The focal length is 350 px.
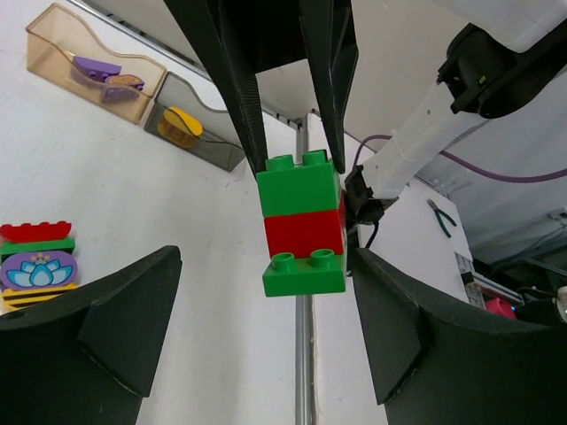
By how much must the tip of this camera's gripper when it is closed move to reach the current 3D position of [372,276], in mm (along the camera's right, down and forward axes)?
(37, 4, -33)

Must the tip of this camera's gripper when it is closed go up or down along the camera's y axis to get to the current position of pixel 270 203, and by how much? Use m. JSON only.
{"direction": "up", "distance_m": 0.022}

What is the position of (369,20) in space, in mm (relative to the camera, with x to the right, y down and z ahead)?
(179, -375, 663)

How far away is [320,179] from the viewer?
0.14m

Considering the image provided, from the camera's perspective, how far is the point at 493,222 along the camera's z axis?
234.1cm

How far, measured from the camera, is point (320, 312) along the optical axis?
55.8 cm

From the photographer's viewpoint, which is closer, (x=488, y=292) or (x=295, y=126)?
(x=295, y=126)

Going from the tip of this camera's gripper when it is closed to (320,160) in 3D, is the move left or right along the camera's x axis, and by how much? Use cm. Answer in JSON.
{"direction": "right", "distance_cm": 2.3}

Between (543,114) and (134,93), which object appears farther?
(543,114)

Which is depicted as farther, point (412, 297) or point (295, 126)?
point (295, 126)

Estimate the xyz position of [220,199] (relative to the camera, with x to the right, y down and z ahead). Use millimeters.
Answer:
(-90, -26, 553)

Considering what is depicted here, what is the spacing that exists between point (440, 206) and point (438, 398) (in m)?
1.07

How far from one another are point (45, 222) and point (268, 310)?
303mm

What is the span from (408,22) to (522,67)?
0.40m

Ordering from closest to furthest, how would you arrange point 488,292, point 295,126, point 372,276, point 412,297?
point 412,297
point 372,276
point 295,126
point 488,292

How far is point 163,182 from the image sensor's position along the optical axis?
50.6cm

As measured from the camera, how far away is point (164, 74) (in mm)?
519

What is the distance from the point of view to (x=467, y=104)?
0.38 meters

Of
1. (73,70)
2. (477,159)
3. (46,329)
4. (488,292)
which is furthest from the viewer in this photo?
(477,159)

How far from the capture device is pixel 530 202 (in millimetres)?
2120

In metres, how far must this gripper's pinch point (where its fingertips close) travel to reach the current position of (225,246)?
0.38

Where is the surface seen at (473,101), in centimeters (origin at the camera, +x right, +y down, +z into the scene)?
(21.4, -12.5, 37.5)

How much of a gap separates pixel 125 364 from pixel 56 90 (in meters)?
0.51

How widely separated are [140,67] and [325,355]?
0.52 metres

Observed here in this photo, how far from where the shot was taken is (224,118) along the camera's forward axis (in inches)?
23.21

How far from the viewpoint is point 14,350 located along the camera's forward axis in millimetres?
58

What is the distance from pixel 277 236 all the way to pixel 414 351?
77 millimetres
